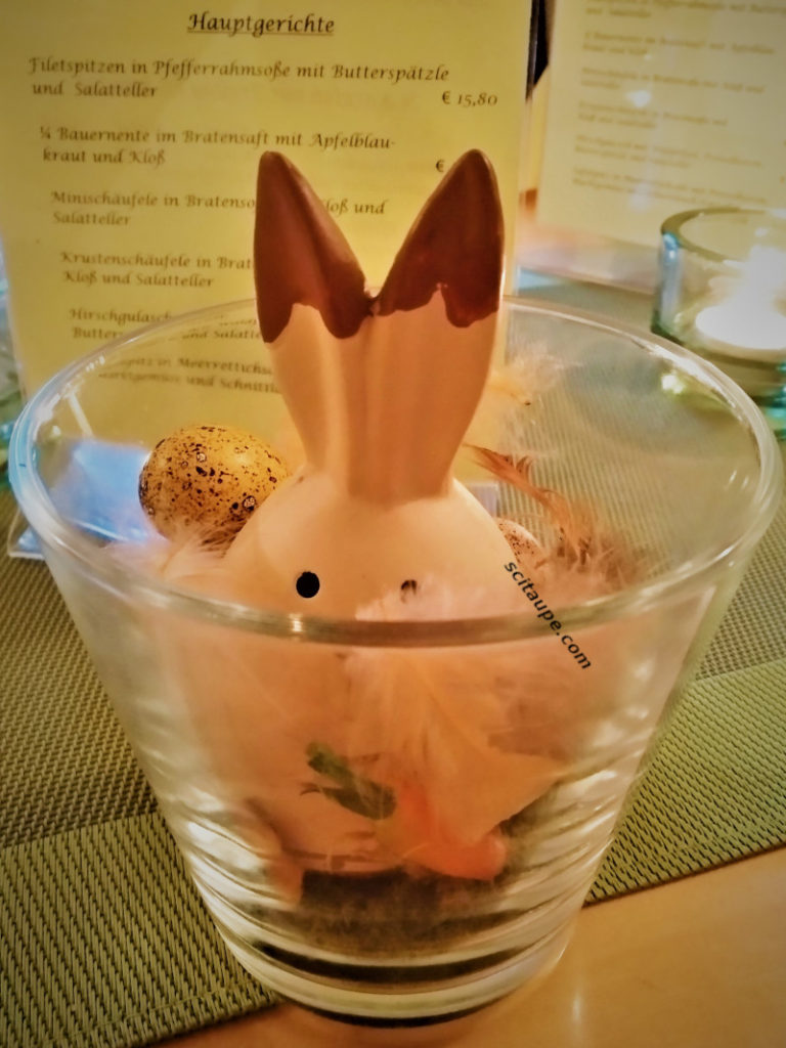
Not the length, the width: how wide is the ceramic bunny figurine seen at <366, 556>? Use a full sentence.

The true width of the ceramic bunny figurine seen at <366, 556> is 57 millimeters.

Looking at the speckled quail egg seen at <208, 481>, how wide is it? Use a full sentence.

The breadth of the speckled quail egg seen at <208, 481> is about 25 millimeters.

Report the longest visible dimension of the ceramic bunny figurine seen at <366, 556>. Use a full sentence.

The maximum extent of the ceramic bunny figurine seen at <366, 556> is roughly 123 millimeters.

Of the two, the ceramic bunny figurine seen at <366, 556> and the speckled quail egg seen at <208, 481>, which one is farther back? Use a full sentence.

Of the ceramic bunny figurine seen at <366, 556> and the speckled quail egg seen at <208, 481>, the more distant from the viewpoint is the speckled quail egg.

